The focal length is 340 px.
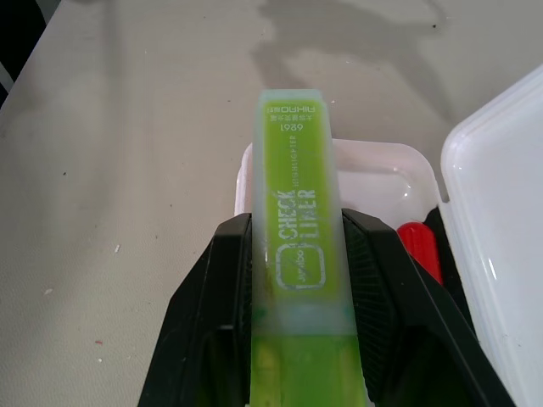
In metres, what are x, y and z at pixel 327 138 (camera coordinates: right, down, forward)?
(0.018, -0.019, 0.103)

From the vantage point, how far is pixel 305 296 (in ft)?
0.255

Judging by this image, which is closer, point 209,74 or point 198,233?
point 198,233

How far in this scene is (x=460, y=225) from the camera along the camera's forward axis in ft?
0.454

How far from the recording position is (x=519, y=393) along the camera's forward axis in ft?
0.347

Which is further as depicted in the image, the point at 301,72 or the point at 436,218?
the point at 301,72

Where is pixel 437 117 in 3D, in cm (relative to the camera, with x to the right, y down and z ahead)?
(10.0, -4.9, 19.7)

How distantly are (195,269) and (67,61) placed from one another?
18.3 centimetres

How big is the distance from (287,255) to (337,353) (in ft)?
0.080

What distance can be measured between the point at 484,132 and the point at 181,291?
0.443ft

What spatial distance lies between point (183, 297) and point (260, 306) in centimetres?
2.0

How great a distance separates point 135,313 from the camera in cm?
12.7

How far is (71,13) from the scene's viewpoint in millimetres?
214

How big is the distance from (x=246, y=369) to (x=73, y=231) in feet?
0.365

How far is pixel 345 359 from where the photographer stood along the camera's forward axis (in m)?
0.073

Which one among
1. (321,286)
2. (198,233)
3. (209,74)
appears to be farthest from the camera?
(209,74)

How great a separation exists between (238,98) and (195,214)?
2.99 inches

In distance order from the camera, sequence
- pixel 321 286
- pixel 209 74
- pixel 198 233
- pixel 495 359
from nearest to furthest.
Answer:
1. pixel 321 286
2. pixel 495 359
3. pixel 198 233
4. pixel 209 74

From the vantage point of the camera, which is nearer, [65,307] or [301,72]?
[65,307]

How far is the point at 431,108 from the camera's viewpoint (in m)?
0.200

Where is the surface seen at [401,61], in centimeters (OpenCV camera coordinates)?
(8.9, -9.2, 22.1)

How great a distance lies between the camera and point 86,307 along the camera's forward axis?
0.127 metres

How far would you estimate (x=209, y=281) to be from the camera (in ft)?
0.219
